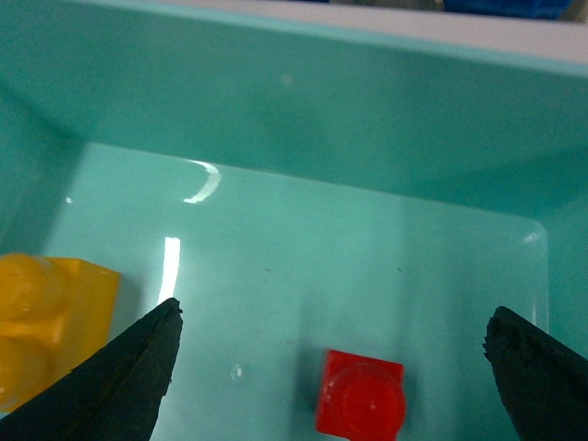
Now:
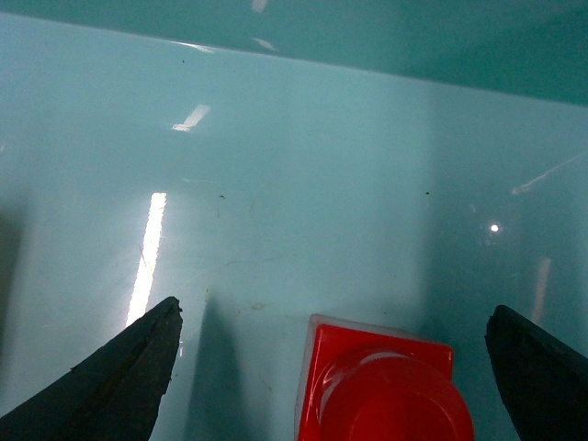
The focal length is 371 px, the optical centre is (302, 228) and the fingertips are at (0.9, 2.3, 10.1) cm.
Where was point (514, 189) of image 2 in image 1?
[459, 267]
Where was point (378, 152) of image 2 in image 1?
[367, 242]
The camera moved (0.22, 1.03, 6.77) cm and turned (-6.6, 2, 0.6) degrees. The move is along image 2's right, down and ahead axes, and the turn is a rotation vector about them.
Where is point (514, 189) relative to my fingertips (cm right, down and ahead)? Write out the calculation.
Match in image 1: (459, 267)
Lens distortion: small
With the camera's turn undone = (459, 267) rotated by (6.6, -2, -0.6) degrees = (443, 222)
Parallax in x = 443 − 514 = -71 px
Pixels from centre = 443 − 302 = 141 px
Depth = (focal length × move right − pixels from centre × move ahead) ÷ parallax = (371 × 0.22 − 141 × 6.77) ÷ (-71) = (81.62 − 954.57) ÷ (-71) = -872.95 ÷ (-71) = 12.3 cm
Right of the camera = (x − centre x) × depth ÷ focal length = (514 − 302) × 12.3 ÷ 371 = 7.0 cm
Down from the camera = (y − centre y) × depth ÷ focal length = (189 − 228) × 12.3 ÷ 371 = -1.3 cm
From the fingertips = (right, down, depth) − fingertips = (7.0, -1.3, 12.3) − (0.9, 2.3, 10.1) = (6.1, -3.6, 2.2) cm
Between the fingers? no
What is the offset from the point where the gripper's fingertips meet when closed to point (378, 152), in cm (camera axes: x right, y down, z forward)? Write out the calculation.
Match in image 1: (367, 242)
Lens distortion: small
With the camera's turn undone = (367, 242) rotated by (6.6, -2, -0.6) degrees = (354, 199)
Parallax in y = 199 − 152 = 47 px
Pixels from centre = 199 − 228 = -29 px
Depth = (focal length × move down − pixels from centre × move ahead) ÷ parallax = (371 × 1.03 − (-29) × 6.77) ÷ 47 = (382.13 − (-196.33)) ÷ 47 = 578.46 ÷ 47 = 12.3 cm
Right of the camera = (x − centre x) × depth ÷ focal length = (378 − 302) × 12.3 ÷ 371 = 2.5 cm
Down from the camera = (y − centre y) × depth ÷ focal length = (152 − 228) × 12.3 ÷ 371 = -2.5 cm
From the fingertips = (right, down, depth) − fingertips = (2.5, -2.5, 12.3) − (0.9, 2.3, 10.1) = (1.6, -4.8, 2.2) cm
Between the fingers? no
